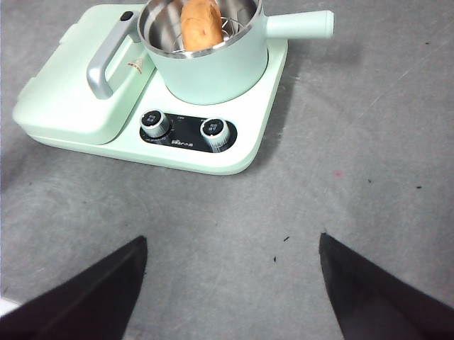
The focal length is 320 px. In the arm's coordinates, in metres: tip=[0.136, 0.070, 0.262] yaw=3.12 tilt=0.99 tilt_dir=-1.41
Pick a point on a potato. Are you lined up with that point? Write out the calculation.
Potato: at (200, 23)
Spot straight below the gripper: (298, 332)
Offset right in the image ≈ -0.067 m
Offset up in the image ≈ 0.316 m
Image right, in the arm's axes = (cos(yaw), sin(yaw)) = (cos(3.12), sin(3.12)) = (-1.000, 0.022)
Image up, in the arm's axes = (-sin(yaw), cos(yaw)) = (-0.022, -1.000)
Move = offset right × image right + offset up × image up = -0.067 × (-1.000, 0.022) + 0.316 × (-0.022, -1.000) = (0.060, -0.317) m
Target = tip + move = (0.136, 0.070) + (0.060, -0.317) = (0.196, -0.247) m
Distance to move = √(0.060² + (-0.317)²) = 0.323 m
Lined up (within 0.02 m)? 0.323 ≥ 0.02, so no
